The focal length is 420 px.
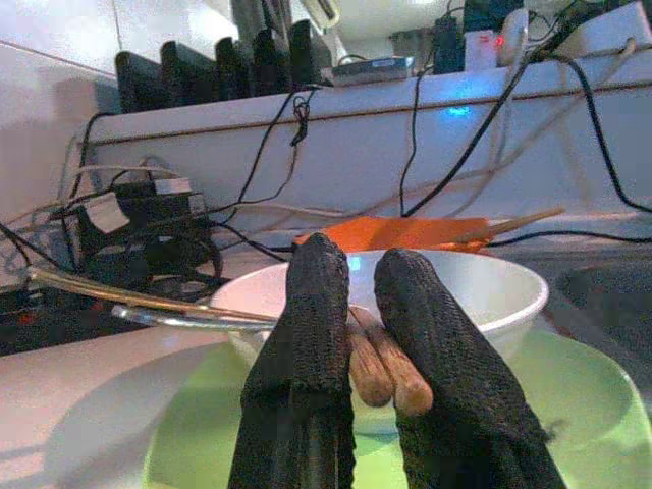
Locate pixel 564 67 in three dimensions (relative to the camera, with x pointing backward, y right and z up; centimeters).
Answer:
(-49.6, 28.3, 21.9)

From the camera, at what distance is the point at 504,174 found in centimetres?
54.9

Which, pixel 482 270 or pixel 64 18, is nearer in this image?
pixel 482 270

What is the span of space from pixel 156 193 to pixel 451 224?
1.327 feet

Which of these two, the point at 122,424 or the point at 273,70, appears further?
the point at 273,70

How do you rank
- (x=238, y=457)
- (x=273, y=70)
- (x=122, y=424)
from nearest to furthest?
(x=238, y=457)
(x=122, y=424)
(x=273, y=70)

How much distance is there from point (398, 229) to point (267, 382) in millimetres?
434

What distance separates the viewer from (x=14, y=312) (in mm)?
369

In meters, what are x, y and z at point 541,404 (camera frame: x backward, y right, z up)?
(-0.198, 0.101, -0.075)

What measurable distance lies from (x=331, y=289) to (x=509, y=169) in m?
0.538

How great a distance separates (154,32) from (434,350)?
40.56 inches

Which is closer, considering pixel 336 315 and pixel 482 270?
pixel 336 315

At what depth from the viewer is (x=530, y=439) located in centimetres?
5.6

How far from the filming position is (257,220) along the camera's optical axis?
632mm

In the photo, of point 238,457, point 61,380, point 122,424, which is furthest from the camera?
point 61,380

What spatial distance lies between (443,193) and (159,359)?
418mm

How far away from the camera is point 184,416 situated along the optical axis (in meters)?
0.201

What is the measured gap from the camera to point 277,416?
6.1 cm

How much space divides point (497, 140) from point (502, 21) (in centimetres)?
16.8

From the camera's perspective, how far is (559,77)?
501 mm

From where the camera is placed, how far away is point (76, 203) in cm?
58.7

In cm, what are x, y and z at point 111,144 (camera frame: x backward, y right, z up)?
(-67.8, -36.3, 17.2)

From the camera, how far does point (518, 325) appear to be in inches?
6.06
